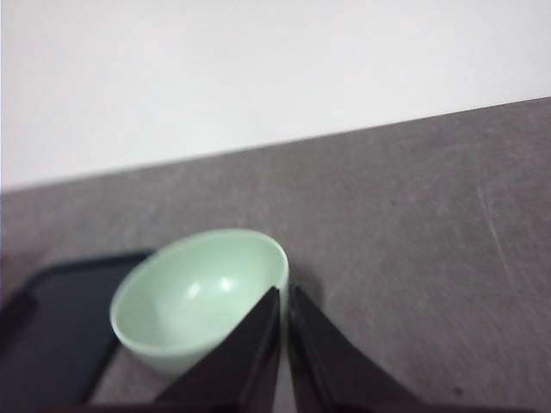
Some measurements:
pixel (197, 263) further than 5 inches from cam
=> yes
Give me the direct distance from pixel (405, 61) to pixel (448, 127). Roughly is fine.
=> Measured in 3D, the distance from pixel (405, 61) to pixel (448, 127) is 5 inches.
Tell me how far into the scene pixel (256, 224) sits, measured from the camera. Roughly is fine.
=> The depth at pixel (256, 224) is 19 inches.
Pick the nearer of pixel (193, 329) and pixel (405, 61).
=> Of pixel (405, 61) and pixel (193, 329), the one nearer the lens is pixel (193, 329).
